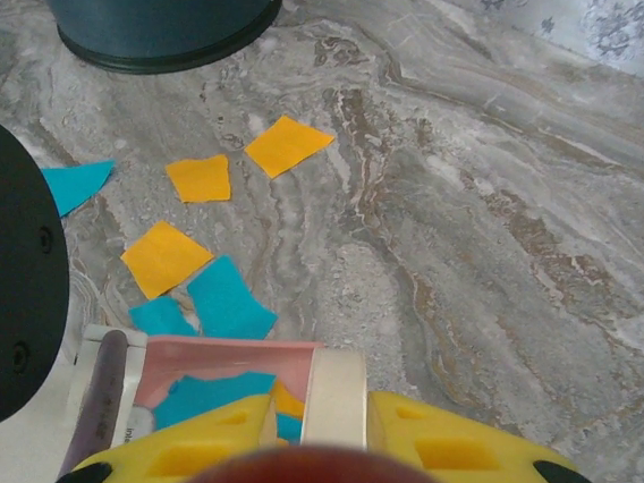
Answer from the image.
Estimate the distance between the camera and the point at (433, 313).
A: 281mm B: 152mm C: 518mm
A

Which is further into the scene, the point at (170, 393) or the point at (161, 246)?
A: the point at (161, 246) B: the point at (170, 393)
A

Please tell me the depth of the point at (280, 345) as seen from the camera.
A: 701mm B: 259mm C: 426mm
B

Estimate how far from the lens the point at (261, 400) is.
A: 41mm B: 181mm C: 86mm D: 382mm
C

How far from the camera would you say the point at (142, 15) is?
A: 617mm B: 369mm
B

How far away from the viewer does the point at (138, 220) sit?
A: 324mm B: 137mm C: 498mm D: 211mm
A

